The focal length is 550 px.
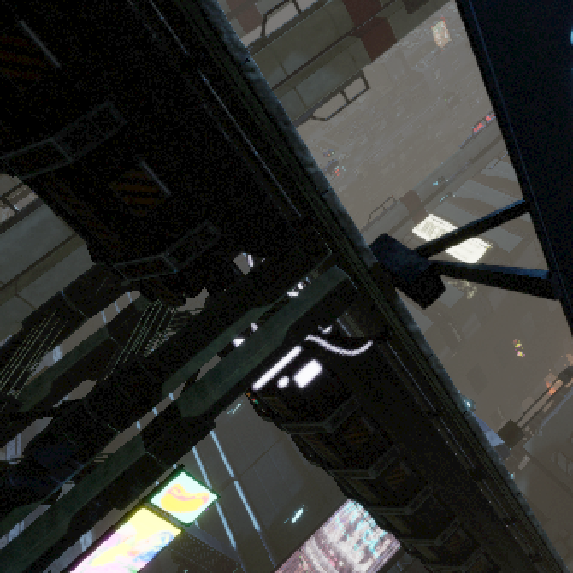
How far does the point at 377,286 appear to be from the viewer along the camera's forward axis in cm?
581

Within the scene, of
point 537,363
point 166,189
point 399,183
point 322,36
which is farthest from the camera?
point 399,183

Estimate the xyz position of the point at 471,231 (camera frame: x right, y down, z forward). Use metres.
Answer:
(1.77, -0.52, 4.97)

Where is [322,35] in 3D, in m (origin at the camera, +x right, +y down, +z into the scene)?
(1.06, -7.22, 14.94)

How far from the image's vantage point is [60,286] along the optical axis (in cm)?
1538

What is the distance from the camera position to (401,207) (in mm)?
32558

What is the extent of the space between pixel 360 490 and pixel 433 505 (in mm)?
1449

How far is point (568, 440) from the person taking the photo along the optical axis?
2658 centimetres

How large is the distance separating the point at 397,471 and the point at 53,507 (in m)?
4.44

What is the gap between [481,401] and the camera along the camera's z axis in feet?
142

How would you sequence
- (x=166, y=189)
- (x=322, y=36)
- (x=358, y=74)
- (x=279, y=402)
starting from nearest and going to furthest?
(x=166, y=189)
(x=279, y=402)
(x=322, y=36)
(x=358, y=74)

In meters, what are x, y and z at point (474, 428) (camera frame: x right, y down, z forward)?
(2.45, 1.80, 7.00)

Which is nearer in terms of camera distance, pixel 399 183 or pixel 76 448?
pixel 76 448

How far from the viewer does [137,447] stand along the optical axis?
679 centimetres

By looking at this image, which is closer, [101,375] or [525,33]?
[525,33]

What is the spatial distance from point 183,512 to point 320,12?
42.7ft

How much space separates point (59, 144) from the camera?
443cm

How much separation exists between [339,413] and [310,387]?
569mm

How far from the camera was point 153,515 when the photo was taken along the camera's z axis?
7297mm

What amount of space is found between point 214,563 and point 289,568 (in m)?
2.42

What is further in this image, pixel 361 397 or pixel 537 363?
pixel 537 363

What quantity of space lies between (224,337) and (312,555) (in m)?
15.0

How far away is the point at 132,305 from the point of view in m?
8.97
